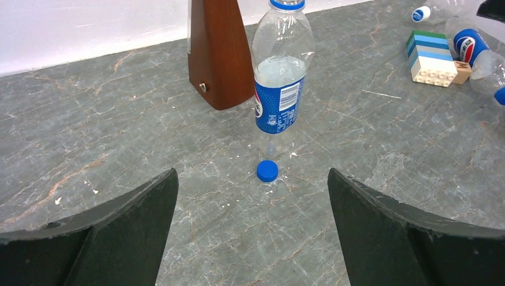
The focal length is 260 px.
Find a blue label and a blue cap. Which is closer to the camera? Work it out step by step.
Blue label: at (277, 99), depth ~ 28.5 cm
Blue cap: at (267, 171), depth ~ 36.0 cm
Depths: 28.5 < 36.0
Answer: blue label
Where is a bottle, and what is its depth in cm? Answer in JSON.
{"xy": [283, 47], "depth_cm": 23.8}
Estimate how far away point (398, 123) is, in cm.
43.0
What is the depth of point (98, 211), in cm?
8.9
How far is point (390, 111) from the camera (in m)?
0.447
